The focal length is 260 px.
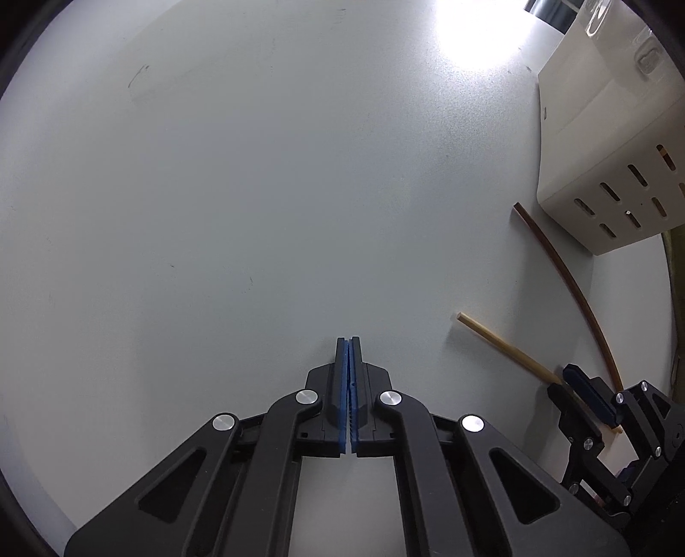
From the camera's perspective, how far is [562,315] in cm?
14.7

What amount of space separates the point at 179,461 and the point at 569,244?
261 millimetres

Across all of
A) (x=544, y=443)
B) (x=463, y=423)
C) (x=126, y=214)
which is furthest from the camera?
(x=126, y=214)

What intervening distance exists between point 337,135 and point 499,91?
0.183 meters

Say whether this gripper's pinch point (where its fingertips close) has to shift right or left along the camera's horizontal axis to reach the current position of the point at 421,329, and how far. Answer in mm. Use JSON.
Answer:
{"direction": "right", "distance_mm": 47}

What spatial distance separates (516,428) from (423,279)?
130 millimetres

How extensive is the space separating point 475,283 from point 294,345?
4.68 inches

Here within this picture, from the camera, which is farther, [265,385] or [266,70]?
[266,70]

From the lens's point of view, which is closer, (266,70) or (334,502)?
(334,502)

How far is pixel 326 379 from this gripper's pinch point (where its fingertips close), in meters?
0.032

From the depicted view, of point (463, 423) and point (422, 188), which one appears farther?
point (422, 188)

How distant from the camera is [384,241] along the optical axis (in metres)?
0.162

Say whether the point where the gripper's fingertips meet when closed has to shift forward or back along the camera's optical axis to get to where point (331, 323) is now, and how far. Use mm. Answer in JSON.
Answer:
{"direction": "forward", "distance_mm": 25}

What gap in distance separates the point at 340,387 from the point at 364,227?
106mm

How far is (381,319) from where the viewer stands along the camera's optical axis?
15.5 centimetres

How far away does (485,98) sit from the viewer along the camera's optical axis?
0.174 meters

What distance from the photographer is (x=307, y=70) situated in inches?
7.33

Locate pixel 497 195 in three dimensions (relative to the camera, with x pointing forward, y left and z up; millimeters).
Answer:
(160, -111, 66)

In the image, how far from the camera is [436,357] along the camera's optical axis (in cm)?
14.8

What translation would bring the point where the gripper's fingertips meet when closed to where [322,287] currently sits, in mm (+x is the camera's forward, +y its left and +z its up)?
(28, 13, 34)

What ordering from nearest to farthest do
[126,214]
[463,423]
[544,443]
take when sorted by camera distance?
[463,423] < [544,443] < [126,214]

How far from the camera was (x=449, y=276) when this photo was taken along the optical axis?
155 mm

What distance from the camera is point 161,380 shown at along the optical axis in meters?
0.147

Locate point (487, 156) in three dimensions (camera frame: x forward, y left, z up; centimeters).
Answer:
(16.4, -11.1, 10.0)

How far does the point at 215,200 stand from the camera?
0.167 meters

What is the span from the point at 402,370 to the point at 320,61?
10.98 inches

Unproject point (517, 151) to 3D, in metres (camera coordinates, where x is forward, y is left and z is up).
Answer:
(0.165, -0.147, 0.114)
